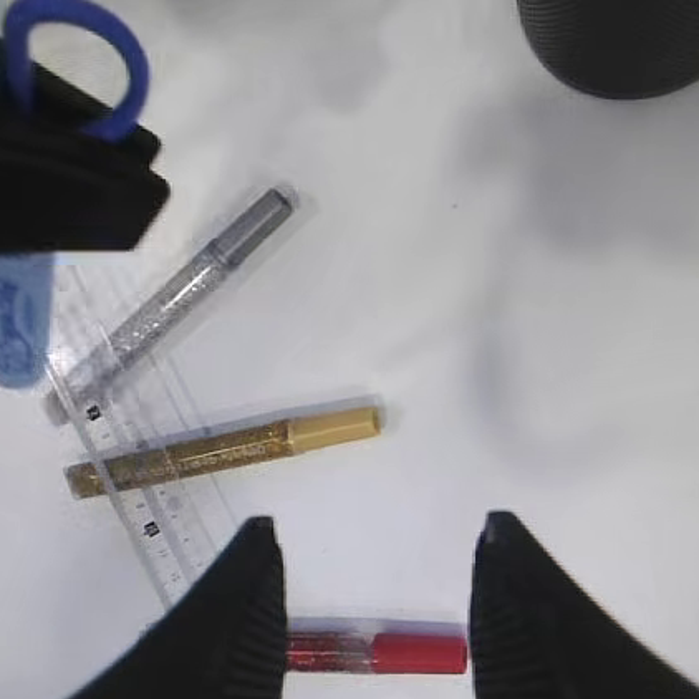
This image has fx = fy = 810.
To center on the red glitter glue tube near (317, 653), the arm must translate left.
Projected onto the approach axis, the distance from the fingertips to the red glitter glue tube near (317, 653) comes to 13.0 centimeters.
